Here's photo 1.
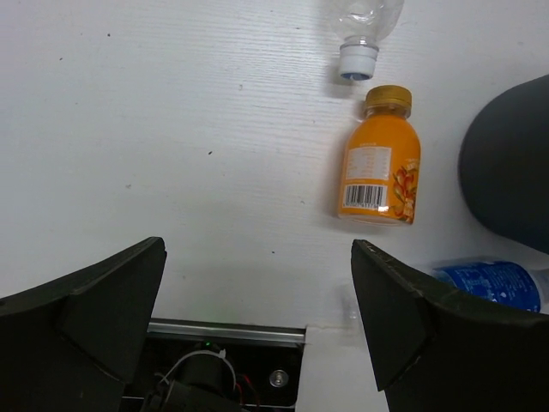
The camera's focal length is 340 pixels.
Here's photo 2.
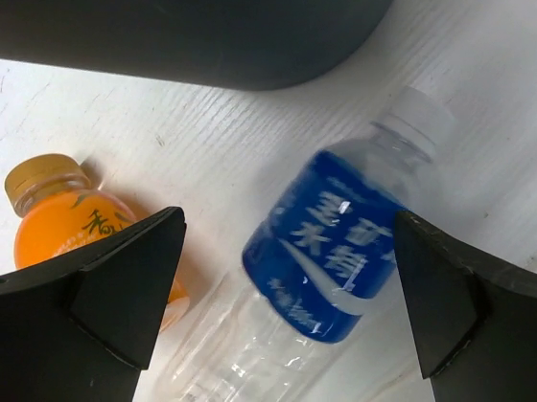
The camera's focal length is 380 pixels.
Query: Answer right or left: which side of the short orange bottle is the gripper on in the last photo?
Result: Right.
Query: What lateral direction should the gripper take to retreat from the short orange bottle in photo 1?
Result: Left.
